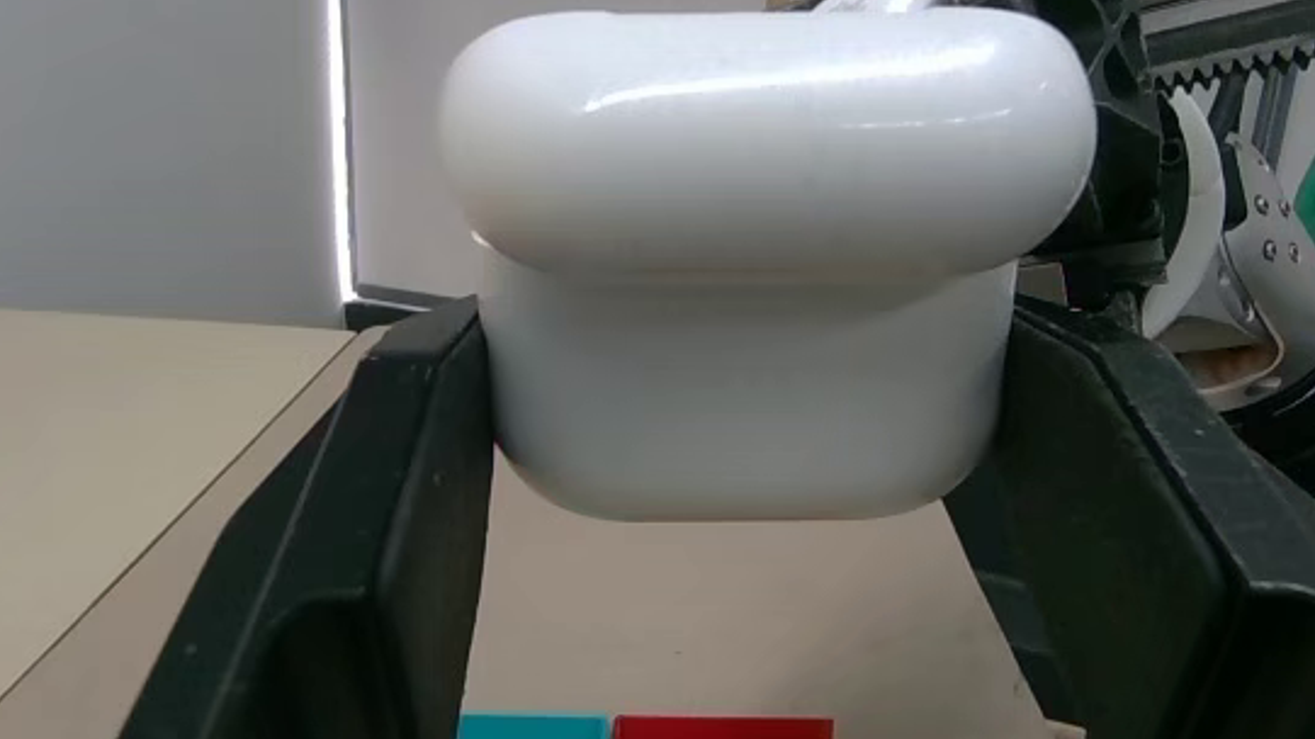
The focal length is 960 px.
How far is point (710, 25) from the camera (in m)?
0.076
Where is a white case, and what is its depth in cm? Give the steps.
Pixel: (766, 275)
Endpoints: (484, 269), (1016, 262)
Size in pixels = √((1016 − 484)² + (269 − 262)²) = 532 px
Actual size ≈ 4.6 cm
Depth = focal length × actual size / size in pixels = 960 × 4.6 / 532 = 8.3 cm
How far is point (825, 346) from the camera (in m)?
0.086
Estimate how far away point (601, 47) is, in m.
0.074
